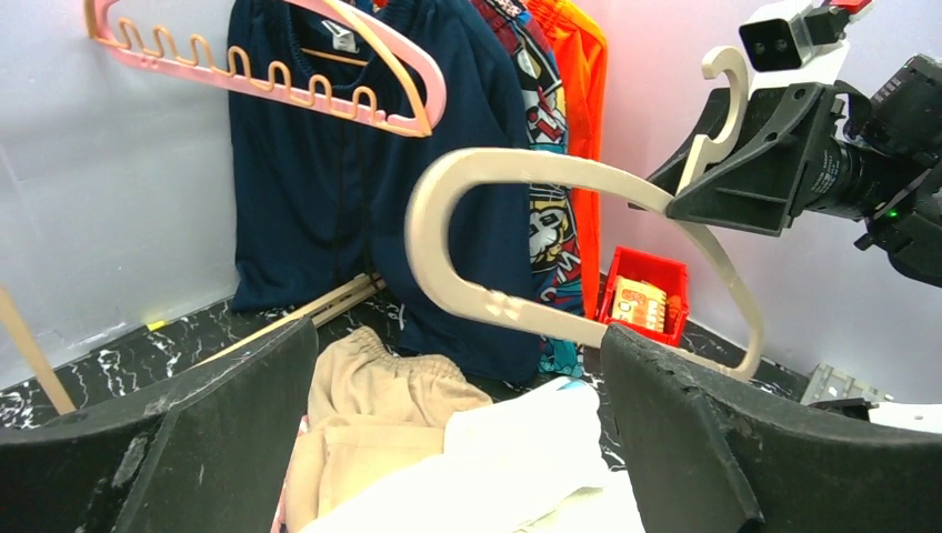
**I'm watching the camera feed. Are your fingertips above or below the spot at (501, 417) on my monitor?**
above

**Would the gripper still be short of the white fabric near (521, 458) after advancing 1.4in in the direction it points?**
yes

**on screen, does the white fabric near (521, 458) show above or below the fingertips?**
below

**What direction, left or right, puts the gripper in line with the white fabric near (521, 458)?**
right

